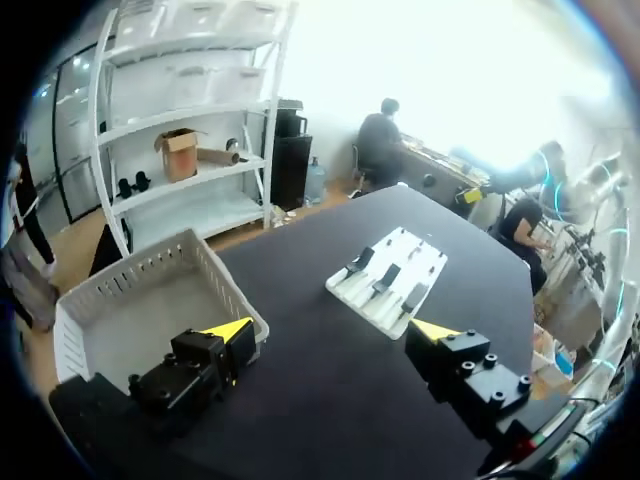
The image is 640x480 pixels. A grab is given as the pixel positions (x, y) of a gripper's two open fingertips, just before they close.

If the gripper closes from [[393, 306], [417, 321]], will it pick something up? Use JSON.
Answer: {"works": false, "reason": "misses"}

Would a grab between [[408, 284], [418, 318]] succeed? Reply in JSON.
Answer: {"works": true}

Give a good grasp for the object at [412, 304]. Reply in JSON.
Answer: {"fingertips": [[401, 294], [423, 308]]}

